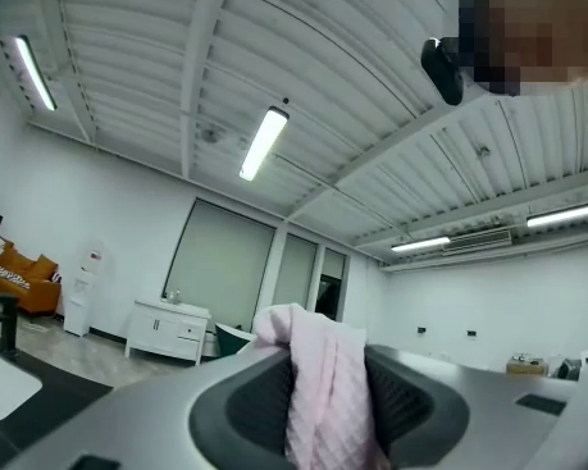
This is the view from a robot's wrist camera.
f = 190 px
(1) What's the distance to the surface at column 455, row 347 from the camera position, in meters? Just the number.
Solution: 2.60
(2) Would you say the surface at column 336, row 163 or the surface at column 432, row 128 is farther from the camera?
Solution: surface at column 336, row 163
(3) In this picture, how far from the camera is the surface at column 424, row 241, in meters? Just the number.
Solution: 2.90
(4) Find the depth of the surface at column 270, row 241. Give it in meters. Just the number.
Solution: 3.75
(5) The surface at column 342, row 318 is less than 1.6 m from camera, true?
Solution: No
(6) What distance separates the surface at column 488, row 197 from the camera, in meters? Just the number.
Solution: 1.86
(7) Next, the distance between the surface at column 432, row 128 and the surface at column 270, row 241. Give it in meters. Just the number.
Solution: 3.10
